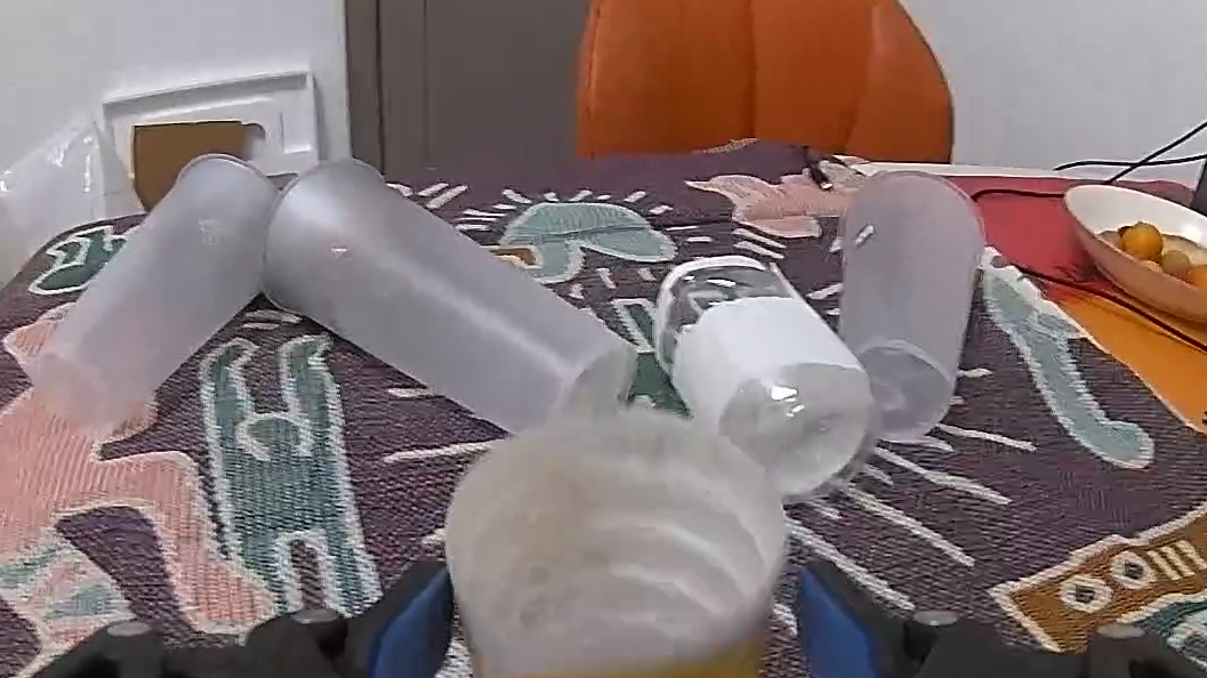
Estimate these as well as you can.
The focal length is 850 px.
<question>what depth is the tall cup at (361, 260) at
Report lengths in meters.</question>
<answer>0.360 m.</answer>
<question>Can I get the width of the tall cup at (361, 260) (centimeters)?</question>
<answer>6.3 cm.</answer>
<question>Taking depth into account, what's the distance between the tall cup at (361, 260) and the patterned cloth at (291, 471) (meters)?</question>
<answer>0.099 m.</answer>
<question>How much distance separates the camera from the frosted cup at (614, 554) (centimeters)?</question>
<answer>13.9 cm.</answer>
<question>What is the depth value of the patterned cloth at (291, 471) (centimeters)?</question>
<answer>32.0 cm.</answer>
